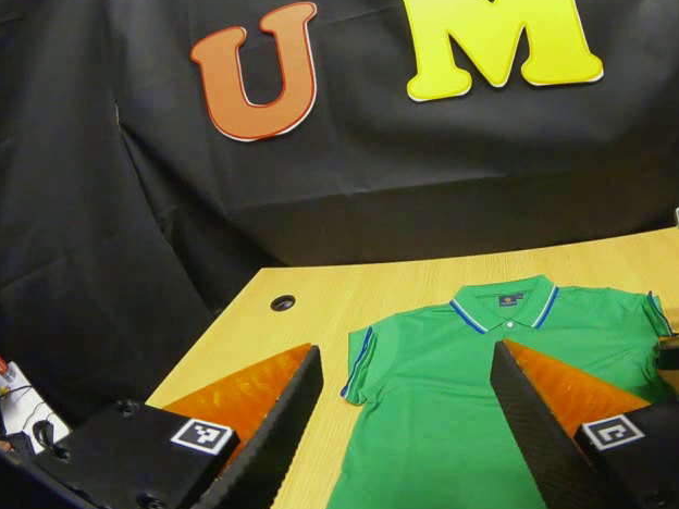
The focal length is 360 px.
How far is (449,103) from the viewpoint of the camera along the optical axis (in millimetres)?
500

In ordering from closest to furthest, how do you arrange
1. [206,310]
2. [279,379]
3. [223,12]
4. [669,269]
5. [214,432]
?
[214,432] → [279,379] → [669,269] → [223,12] → [206,310]

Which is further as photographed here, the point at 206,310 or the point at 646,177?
the point at 206,310

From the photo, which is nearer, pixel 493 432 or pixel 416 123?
pixel 493 432

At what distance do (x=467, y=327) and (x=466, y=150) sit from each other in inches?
13.02

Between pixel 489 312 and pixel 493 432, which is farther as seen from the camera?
pixel 489 312

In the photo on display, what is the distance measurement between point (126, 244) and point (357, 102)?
2.007 ft

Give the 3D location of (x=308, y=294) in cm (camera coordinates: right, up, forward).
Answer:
(-6.3, -8.9, 68.3)

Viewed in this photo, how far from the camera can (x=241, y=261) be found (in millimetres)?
840

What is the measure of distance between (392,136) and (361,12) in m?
0.27

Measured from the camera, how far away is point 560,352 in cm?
36.1

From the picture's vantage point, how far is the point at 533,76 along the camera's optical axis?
41.8 centimetres

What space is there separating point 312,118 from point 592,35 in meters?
0.53

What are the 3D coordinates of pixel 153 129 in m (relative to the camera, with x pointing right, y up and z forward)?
(-0.436, 0.291, 0.661)

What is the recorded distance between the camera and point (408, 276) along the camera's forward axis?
651 millimetres

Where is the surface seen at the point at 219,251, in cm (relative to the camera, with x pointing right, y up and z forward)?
(-29.9, 0.0, 82.8)

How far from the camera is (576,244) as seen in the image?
0.56m

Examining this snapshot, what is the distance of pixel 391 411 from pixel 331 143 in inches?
20.22

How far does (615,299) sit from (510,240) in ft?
0.84

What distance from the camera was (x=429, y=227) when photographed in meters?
0.65

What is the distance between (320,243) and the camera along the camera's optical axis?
2.445 feet

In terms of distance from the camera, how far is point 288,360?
141 millimetres

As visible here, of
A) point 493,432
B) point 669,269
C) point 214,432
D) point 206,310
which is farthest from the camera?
point 206,310
